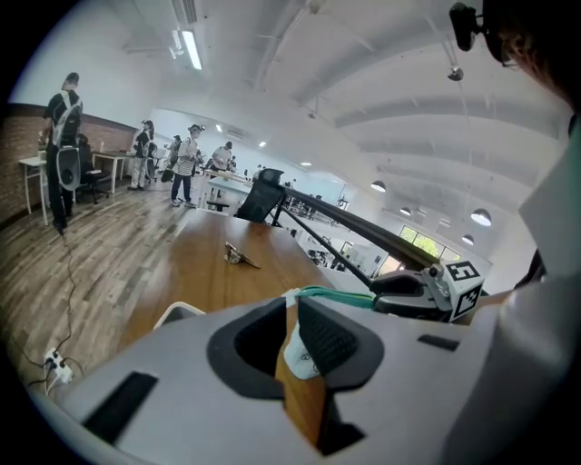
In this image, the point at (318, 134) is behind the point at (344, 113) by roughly 0.76 m.
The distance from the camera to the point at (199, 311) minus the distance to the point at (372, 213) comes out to -5.17 m.
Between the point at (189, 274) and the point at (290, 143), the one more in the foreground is the point at (189, 274).
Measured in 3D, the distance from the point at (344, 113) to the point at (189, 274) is 4.84 m.
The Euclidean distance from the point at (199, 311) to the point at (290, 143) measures 4.59 m.
